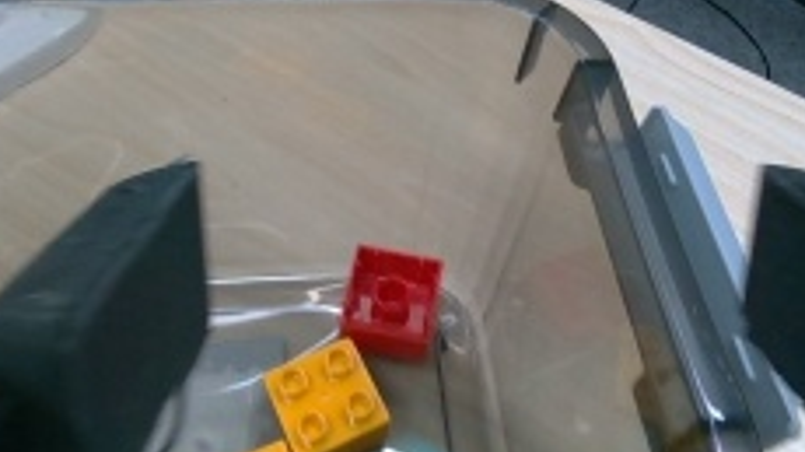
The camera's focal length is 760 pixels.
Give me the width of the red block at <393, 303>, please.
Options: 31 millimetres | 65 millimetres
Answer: 31 millimetres
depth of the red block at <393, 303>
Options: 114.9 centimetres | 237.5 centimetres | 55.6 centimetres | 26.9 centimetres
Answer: 26.9 centimetres
